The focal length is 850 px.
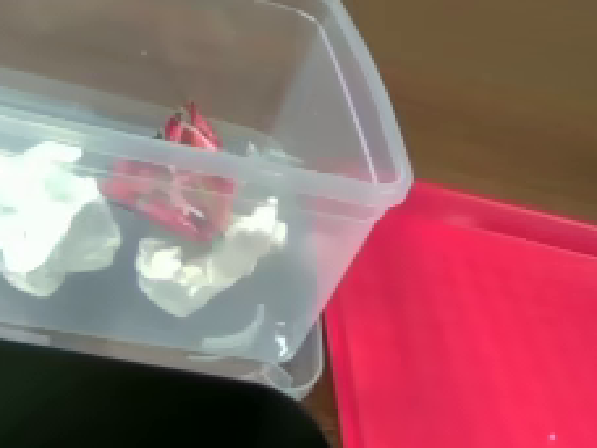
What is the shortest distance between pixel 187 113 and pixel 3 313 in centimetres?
16.7

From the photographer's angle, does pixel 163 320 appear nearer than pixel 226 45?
Yes

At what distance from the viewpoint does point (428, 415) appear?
0.358 meters

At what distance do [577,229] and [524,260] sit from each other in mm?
46

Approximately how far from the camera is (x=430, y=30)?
2.070 feet

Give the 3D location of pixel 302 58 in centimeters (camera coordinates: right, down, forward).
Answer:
(0.2, -8.4, 42.6)

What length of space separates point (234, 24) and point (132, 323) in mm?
175

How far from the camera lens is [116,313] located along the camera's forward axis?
31.2 cm

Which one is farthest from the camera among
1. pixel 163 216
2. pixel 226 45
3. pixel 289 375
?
pixel 226 45

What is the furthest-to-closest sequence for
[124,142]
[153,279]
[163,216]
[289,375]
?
1. [289,375]
2. [153,279]
3. [163,216]
4. [124,142]

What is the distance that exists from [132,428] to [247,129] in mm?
218

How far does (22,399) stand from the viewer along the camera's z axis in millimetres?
270

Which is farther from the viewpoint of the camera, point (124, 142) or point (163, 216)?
point (163, 216)

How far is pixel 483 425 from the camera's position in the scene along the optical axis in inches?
14.34

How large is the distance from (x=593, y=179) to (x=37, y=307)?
0.428 metres

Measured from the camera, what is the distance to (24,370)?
0.870ft

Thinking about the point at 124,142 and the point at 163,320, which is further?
the point at 163,320

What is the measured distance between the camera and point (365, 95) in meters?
0.344

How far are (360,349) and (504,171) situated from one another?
0.234 m

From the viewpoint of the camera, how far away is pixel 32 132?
0.250 m

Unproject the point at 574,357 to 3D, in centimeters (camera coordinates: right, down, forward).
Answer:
(13.4, 6.4, 42.5)

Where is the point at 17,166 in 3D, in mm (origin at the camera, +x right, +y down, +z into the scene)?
(-87, -18, 259)

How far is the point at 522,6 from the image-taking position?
24.73 inches
